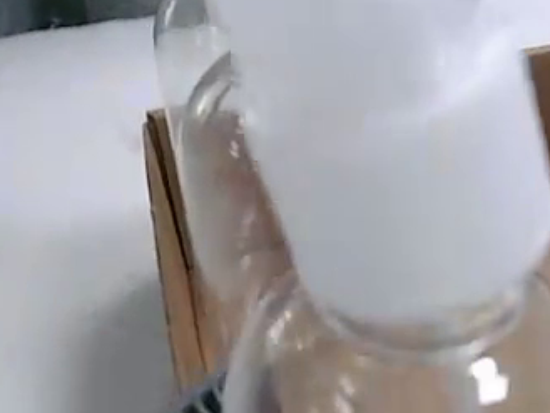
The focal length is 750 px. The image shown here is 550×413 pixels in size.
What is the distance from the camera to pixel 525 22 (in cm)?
34.2

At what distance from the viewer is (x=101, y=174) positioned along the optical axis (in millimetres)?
277

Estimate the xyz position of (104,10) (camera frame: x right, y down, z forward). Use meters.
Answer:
(-0.083, -0.096, 0.381)

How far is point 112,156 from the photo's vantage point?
28.6 cm

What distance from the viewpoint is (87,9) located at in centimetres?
38.2

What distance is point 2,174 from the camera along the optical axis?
0.282m

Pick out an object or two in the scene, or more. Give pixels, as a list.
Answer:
- capped bottle [388,383]

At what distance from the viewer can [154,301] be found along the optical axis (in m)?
0.224

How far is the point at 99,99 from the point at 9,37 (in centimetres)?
7.9

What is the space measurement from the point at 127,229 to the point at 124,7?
0.167 meters

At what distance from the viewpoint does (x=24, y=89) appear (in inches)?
12.98

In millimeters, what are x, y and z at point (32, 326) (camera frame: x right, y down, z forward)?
(-68, 34, 221)

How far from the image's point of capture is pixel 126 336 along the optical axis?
8.46 inches
